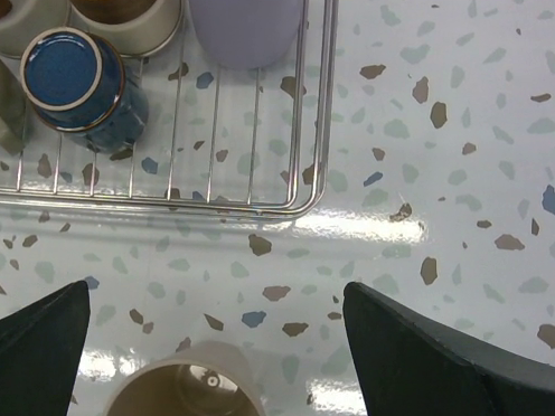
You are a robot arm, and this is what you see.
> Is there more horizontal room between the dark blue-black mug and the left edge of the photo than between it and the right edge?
No
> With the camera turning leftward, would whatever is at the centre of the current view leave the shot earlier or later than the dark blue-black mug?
Earlier
